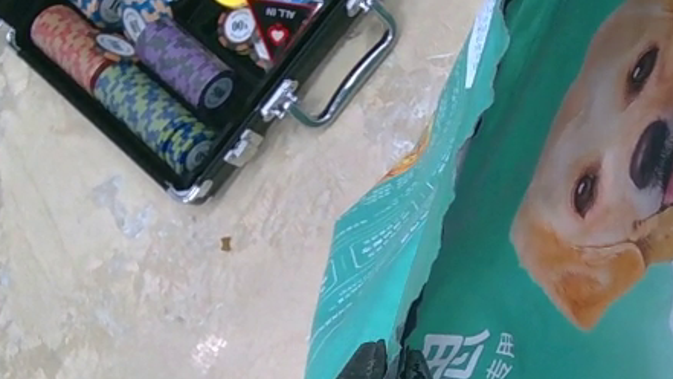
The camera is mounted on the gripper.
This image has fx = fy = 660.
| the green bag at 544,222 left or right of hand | Right |
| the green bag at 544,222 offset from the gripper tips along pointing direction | 50mm |
